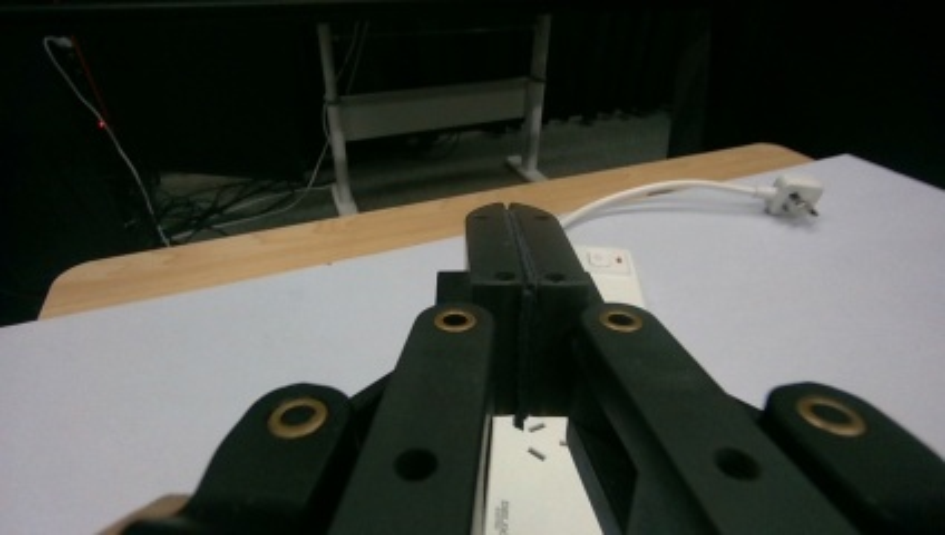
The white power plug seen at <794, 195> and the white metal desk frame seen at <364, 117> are sixty inches apart.
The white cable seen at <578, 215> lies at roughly sixteen inches from the camera.
